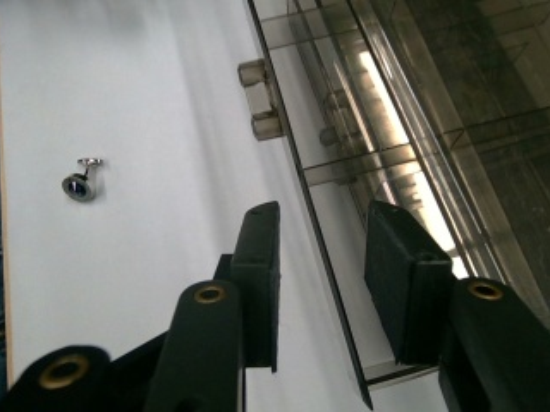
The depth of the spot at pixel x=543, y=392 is 4.6 cm.
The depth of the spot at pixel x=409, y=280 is 7.2 cm.
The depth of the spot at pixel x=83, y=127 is 25.5 cm.
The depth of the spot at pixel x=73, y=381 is 5.4 cm.
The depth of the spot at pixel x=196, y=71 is 26.4 cm.
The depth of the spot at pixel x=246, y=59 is 26.4 cm.
